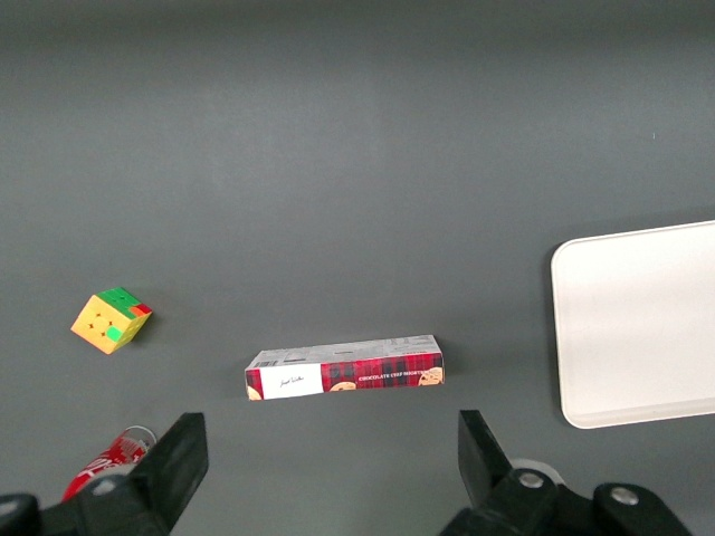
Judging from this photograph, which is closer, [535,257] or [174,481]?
[174,481]

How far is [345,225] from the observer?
57.4cm

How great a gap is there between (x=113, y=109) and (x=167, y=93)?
0.074 m

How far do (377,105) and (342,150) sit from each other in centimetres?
7.1

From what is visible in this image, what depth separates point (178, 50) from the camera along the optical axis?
54.7 cm

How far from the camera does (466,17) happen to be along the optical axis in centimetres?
53.7

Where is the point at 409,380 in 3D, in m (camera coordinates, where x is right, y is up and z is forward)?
(0.057, -0.125, 0.511)

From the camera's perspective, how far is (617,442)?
24.03 inches

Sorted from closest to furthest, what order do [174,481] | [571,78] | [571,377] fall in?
[174,481] → [571,78] → [571,377]

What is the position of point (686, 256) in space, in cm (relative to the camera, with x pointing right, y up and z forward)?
(43.3, 2.3, 57.2)

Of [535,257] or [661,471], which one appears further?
[661,471]

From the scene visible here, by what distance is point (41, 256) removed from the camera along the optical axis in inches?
23.08

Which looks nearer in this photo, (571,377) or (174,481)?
(174,481)

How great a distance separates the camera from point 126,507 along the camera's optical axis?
95 millimetres

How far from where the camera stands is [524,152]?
21.98 inches

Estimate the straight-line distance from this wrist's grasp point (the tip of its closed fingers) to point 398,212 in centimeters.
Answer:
43.3

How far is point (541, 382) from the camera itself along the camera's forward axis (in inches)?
23.63

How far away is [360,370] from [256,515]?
314 millimetres

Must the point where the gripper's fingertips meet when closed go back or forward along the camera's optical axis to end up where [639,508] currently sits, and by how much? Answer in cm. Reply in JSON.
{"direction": "back", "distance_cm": 7.4}

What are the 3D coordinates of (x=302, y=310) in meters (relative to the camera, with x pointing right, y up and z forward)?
(-0.080, -0.050, 0.591)

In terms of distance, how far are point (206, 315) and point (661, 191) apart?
24.76 inches

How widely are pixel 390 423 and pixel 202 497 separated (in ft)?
0.980

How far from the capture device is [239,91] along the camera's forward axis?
0.553m

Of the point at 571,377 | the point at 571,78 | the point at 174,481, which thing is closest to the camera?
the point at 174,481

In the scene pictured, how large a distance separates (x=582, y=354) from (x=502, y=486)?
0.564m

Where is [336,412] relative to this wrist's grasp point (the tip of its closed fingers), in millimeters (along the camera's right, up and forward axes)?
(-22, -143, 447)

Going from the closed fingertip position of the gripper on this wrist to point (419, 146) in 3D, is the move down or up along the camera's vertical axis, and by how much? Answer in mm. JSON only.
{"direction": "up", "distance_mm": 217}
